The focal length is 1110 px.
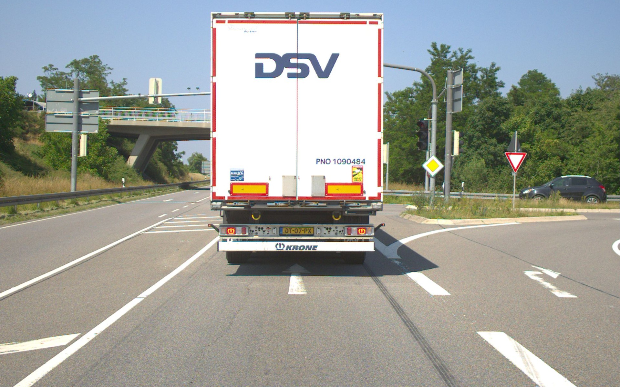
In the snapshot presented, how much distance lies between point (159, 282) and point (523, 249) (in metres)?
10.3

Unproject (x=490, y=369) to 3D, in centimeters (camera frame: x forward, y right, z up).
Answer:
(866, 143, -140)

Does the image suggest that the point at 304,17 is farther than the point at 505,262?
No

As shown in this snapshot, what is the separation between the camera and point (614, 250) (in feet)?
78.7

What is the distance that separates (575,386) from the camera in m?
7.94

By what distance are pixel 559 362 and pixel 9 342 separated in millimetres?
4680

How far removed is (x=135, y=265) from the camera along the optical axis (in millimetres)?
17854

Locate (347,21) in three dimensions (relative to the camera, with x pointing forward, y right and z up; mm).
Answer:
(16223, 580, 2455)

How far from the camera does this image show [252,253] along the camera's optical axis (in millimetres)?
18971

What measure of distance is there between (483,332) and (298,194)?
5.96 metres

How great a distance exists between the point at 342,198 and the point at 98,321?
5934 millimetres

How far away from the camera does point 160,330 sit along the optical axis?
10.5 metres

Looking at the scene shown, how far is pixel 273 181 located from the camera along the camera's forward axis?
16355 millimetres

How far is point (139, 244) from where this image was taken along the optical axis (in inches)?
896

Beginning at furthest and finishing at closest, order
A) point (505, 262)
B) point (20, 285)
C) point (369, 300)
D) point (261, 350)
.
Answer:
point (505, 262), point (20, 285), point (369, 300), point (261, 350)

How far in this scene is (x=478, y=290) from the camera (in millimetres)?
14544

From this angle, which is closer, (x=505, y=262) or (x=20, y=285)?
(x=20, y=285)

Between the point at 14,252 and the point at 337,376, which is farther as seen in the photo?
the point at 14,252

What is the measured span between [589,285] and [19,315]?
7954 mm

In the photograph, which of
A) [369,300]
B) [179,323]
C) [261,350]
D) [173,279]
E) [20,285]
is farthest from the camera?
[173,279]

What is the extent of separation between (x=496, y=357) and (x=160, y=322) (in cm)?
352

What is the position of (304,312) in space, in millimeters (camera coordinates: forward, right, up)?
(11984, -37, -1326)

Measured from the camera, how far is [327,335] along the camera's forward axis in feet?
33.5
